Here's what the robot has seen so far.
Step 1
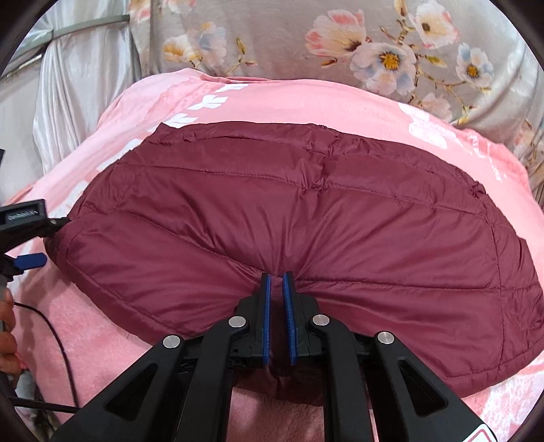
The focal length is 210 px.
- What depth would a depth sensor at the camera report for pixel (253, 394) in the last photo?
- 3.6 inches.
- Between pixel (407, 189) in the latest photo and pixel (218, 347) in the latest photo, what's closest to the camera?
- Pixel (218, 347) in the latest photo.
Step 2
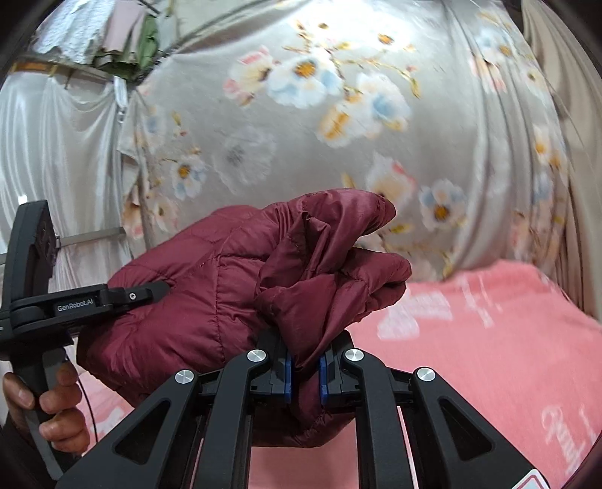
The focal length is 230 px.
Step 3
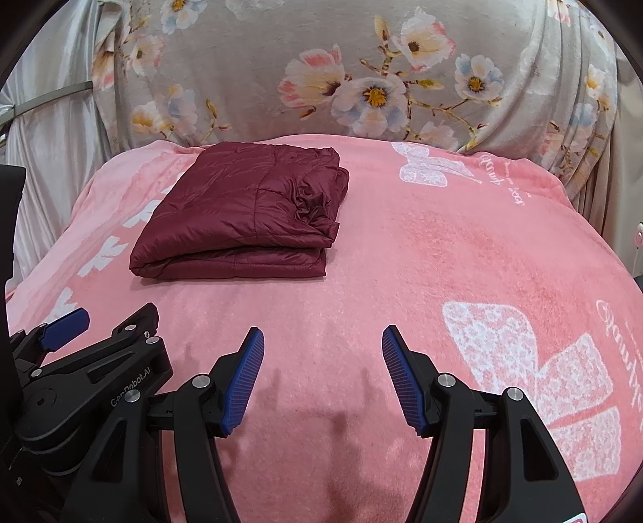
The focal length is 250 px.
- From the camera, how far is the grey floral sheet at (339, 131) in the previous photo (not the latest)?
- 23.6 inches.
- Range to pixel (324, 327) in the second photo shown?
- 3.7 inches.
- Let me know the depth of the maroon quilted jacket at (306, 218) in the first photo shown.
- 5.2 inches.
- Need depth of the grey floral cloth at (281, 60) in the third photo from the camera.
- 18.1 inches.
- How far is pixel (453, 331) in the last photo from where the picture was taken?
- 7.8 inches.
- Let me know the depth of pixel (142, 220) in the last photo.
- 16.1 inches.
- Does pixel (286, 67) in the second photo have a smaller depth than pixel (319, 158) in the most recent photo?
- Nope.
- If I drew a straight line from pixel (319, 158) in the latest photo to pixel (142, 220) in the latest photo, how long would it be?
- 14.9 inches.
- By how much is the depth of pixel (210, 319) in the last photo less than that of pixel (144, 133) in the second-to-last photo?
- 18.5 inches.
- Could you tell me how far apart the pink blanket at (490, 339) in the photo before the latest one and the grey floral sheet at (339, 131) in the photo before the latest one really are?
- 26.1 inches.
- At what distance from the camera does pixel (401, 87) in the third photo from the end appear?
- 18.5 inches.
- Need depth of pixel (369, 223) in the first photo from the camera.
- 4.8 inches.
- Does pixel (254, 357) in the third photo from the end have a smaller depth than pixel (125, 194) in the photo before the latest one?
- Yep.
